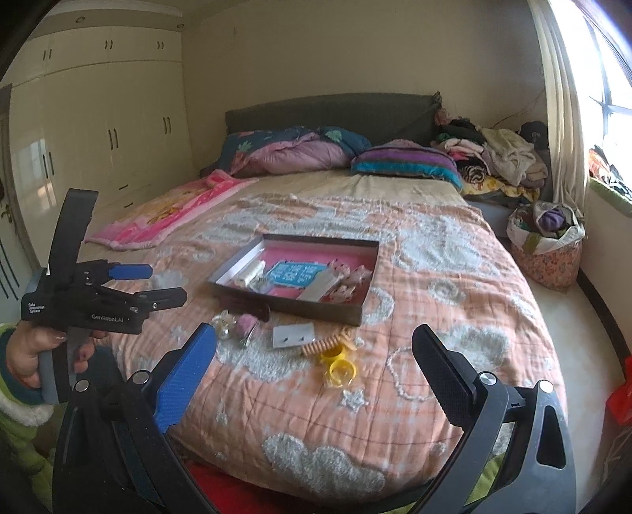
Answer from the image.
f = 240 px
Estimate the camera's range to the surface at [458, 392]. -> Around 6.6 centimeters
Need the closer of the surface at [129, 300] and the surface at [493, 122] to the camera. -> The surface at [129, 300]
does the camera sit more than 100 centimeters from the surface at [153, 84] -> Yes
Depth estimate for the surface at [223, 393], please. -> Around 28.6 centimeters
